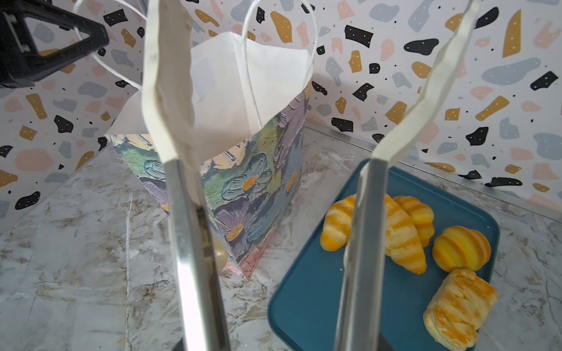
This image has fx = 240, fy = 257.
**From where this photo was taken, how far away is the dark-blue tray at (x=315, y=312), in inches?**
14.5

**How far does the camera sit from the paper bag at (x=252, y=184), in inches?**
10.2

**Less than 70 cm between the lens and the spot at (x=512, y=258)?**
Yes

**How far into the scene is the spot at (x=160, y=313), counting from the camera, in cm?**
38.0

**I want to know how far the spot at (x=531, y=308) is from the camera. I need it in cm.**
36.6

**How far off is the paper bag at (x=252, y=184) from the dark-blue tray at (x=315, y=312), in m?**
0.235

